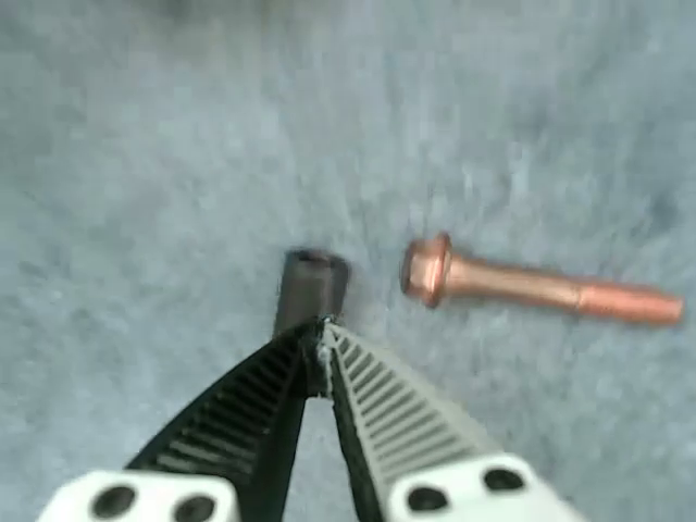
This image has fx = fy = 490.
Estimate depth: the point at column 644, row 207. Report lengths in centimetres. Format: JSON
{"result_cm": 12.9}
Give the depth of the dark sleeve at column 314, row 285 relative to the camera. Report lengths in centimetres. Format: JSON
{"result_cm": 13.3}
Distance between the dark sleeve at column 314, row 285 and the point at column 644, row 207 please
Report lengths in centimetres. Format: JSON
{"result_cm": 8.9}
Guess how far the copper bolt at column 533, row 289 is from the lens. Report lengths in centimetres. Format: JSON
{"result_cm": 13.3}
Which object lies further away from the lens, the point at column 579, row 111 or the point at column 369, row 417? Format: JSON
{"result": "point at column 579, row 111"}
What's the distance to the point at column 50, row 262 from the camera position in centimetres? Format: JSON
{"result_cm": 14.9}
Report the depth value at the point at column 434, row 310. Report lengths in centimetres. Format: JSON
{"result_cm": 14.3}
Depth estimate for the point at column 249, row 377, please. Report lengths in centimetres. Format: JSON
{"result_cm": 10.5}
